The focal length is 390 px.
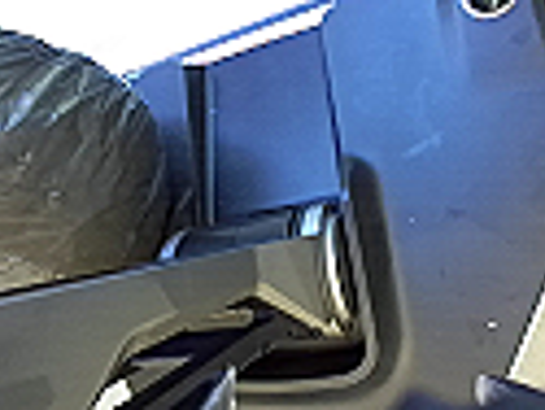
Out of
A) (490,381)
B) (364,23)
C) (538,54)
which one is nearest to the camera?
(490,381)

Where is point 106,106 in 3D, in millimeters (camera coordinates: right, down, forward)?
(-145, -87, 361)

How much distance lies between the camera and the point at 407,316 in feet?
1.206

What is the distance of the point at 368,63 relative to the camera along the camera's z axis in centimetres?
42.0

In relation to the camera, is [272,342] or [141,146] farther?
[141,146]

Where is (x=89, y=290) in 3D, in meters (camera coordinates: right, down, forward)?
(-0.072, 0.034, 0.161)

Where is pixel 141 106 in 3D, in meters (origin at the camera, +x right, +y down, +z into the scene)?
(-0.128, -0.097, 0.401)

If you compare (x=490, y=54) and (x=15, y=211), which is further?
(x=490, y=54)

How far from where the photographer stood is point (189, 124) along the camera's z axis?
1.693 ft

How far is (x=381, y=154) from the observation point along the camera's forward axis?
40.0 centimetres

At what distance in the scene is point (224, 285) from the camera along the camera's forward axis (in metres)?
0.229

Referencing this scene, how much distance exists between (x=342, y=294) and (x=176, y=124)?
320mm

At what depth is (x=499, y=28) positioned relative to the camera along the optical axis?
0.368 m

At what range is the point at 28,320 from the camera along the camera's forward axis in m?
0.143

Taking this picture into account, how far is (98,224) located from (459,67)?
1.229ft

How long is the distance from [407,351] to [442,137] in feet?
0.692

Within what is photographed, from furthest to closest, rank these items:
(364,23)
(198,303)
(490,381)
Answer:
(364,23) > (198,303) > (490,381)

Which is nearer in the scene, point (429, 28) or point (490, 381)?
point (490, 381)

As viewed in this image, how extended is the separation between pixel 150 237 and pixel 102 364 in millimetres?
271

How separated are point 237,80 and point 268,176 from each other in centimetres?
14.0

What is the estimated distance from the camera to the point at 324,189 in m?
0.447

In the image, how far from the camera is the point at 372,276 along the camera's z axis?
1.256 ft

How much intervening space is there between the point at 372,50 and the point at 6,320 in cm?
40.1
